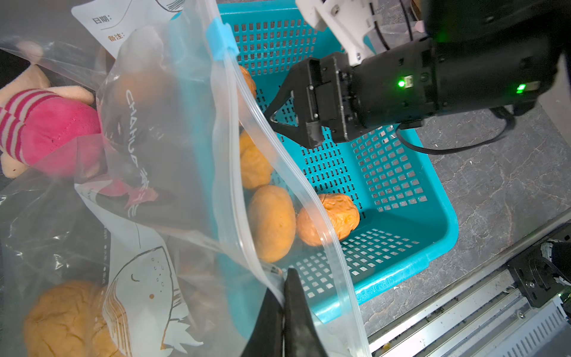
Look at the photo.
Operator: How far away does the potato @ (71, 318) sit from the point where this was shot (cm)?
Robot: 17.0 cm.
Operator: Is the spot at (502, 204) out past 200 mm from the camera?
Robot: Yes.
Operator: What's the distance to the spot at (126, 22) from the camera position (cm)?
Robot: 19.2 cm.
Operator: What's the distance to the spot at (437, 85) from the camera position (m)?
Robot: 0.133 m.
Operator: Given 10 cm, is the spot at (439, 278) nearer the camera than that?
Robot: No.
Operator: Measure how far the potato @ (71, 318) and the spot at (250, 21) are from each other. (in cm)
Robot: 35.0 cm.
